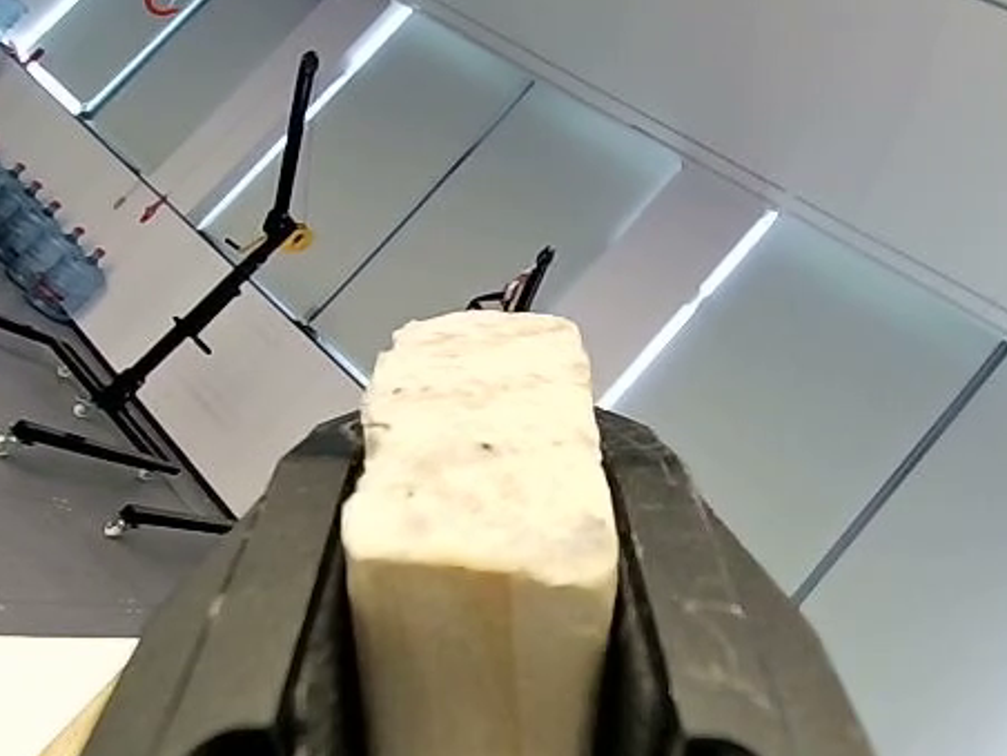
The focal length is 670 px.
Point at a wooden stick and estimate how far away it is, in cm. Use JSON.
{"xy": [477, 527], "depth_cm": 6.2}
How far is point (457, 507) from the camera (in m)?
0.064
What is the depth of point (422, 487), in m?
0.067
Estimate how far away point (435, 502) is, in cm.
6.5
